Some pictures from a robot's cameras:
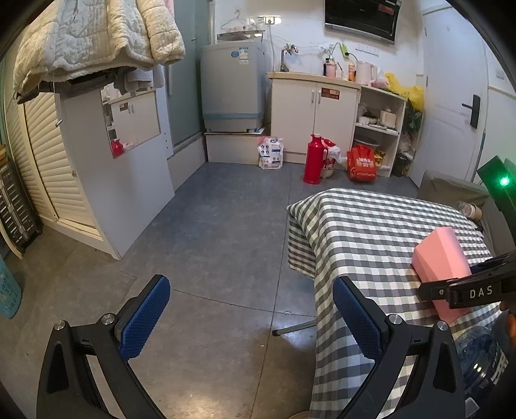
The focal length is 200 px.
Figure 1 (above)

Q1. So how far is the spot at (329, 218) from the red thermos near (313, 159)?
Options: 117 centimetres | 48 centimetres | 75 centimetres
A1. 117 centimetres

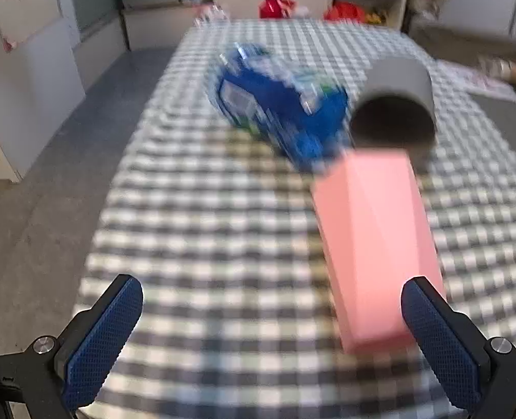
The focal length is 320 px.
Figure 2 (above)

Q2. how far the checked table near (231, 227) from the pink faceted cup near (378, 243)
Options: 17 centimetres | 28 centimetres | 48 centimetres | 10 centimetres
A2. 10 centimetres

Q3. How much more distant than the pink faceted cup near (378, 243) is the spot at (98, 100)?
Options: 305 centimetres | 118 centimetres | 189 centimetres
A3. 118 centimetres

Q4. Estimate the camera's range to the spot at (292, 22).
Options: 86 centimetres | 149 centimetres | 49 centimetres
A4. 49 centimetres

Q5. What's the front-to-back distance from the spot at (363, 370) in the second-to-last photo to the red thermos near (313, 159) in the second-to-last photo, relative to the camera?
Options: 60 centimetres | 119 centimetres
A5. 119 centimetres

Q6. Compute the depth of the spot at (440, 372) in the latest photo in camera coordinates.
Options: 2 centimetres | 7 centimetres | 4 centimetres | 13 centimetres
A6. 7 centimetres

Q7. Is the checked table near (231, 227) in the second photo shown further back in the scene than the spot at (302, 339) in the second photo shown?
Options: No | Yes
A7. Yes

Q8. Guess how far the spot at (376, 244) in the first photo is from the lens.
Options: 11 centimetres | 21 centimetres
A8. 21 centimetres

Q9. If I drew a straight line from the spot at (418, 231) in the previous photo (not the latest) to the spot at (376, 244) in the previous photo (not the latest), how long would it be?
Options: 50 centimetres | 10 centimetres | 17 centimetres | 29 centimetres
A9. 10 centimetres

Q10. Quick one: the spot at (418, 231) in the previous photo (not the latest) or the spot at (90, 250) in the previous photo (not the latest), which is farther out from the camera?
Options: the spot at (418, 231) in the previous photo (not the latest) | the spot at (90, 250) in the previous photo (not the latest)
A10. the spot at (90, 250) in the previous photo (not the latest)

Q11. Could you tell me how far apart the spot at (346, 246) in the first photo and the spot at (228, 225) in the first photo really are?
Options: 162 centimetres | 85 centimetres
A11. 85 centimetres

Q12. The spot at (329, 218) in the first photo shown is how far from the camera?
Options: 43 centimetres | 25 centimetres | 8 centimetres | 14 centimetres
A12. 25 centimetres

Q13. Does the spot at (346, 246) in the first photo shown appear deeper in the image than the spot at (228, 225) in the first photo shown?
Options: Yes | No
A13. No

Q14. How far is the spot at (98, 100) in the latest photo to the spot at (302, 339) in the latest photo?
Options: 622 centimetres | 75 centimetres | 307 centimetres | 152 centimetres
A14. 152 centimetres

